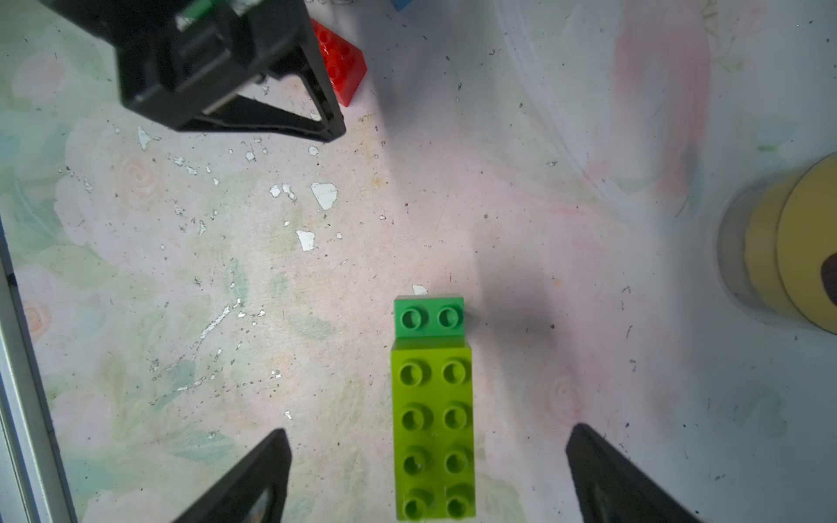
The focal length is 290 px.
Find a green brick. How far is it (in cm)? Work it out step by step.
Pixel: (425, 317)
Endpoints: (394, 317), (463, 315)
Apparent size = √((463 - 394)² + (317 - 315)²) = 69 px
True size ≈ 3.0 cm
Distance = focal length · true size / apparent size = 290 · 3.0 / 69 = 12.6 cm
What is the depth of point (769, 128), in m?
0.232
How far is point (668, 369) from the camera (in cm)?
23.5
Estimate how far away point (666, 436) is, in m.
0.236
